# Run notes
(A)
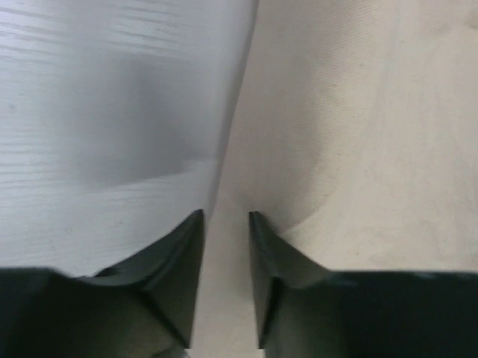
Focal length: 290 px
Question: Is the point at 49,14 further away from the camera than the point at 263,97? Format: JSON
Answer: {"value": false}

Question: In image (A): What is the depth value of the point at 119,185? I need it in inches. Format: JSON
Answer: {"value_in": 6.3}

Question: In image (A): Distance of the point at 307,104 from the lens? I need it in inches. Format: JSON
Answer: {"value_in": 5.8}

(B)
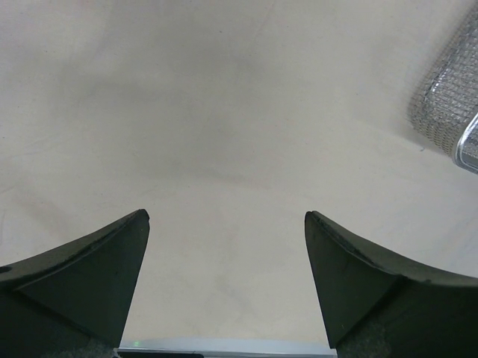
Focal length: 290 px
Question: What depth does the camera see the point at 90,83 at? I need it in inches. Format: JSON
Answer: {"value_in": 8.1}

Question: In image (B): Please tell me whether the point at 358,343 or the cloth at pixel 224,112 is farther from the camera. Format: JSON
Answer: {"value": "cloth at pixel 224,112"}

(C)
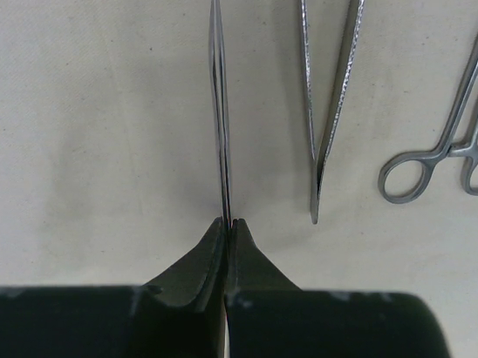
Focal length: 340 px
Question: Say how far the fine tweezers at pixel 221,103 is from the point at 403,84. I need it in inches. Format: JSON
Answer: {"value_in": 2.5}

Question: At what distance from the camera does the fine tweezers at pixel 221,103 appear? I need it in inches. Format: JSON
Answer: {"value_in": 4.8}

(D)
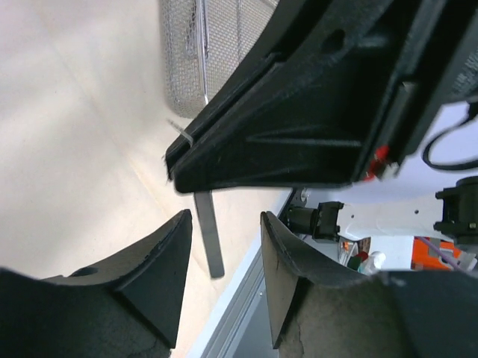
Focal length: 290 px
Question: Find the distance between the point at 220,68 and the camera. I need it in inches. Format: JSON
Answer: {"value_in": 17.4}

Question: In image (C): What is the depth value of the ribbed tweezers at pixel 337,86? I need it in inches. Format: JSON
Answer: {"value_in": 4.6}

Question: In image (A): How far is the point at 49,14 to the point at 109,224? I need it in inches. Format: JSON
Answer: {"value_in": 4.1}

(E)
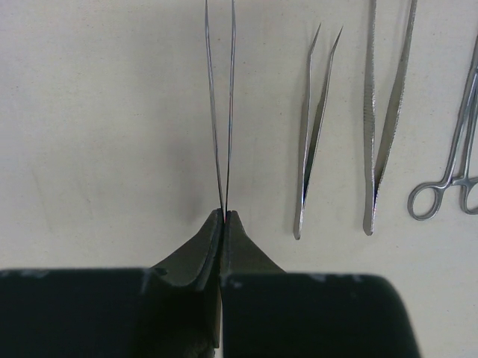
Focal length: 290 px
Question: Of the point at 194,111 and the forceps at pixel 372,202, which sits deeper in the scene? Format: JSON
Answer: {"value": "forceps at pixel 372,202"}

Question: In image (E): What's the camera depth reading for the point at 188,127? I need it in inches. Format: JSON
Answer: {"value_in": 6.2}

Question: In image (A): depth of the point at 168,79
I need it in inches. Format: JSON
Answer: {"value_in": 5.7}

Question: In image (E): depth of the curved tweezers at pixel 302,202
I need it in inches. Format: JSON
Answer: {"value_in": 7.1}

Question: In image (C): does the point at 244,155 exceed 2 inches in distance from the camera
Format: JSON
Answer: {"value": true}

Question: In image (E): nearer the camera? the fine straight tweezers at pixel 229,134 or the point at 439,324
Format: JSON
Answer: {"value": "fine straight tweezers at pixel 229,134"}

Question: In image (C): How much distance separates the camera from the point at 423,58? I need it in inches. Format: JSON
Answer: {"value_in": 4.5}

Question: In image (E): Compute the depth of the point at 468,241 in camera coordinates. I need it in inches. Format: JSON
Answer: {"value_in": 8.0}

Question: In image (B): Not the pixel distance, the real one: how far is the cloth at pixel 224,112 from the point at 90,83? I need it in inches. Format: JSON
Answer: {"value_in": 3.9}

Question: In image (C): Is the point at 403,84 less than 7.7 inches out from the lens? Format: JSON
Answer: {"value": true}

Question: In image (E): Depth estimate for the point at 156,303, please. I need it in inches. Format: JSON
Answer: {"value_in": 1.4}

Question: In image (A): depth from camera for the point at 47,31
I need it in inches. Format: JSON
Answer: {"value_in": 4.6}

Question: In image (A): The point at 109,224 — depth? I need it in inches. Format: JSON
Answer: {"value_in": 6.6}

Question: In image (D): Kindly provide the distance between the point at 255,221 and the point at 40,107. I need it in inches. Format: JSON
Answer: {"value_in": 15.4}

